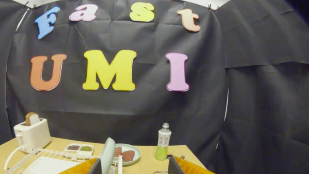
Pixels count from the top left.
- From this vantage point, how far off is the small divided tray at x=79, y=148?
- 56.2cm
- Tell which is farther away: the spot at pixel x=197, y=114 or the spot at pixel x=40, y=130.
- The spot at pixel x=197, y=114
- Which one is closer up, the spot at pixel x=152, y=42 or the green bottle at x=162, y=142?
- The green bottle at x=162, y=142
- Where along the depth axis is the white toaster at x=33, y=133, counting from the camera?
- 40.6cm
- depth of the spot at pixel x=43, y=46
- 72.9cm
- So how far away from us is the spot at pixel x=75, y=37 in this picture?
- 80.1cm
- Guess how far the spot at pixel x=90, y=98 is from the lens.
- 81.0cm
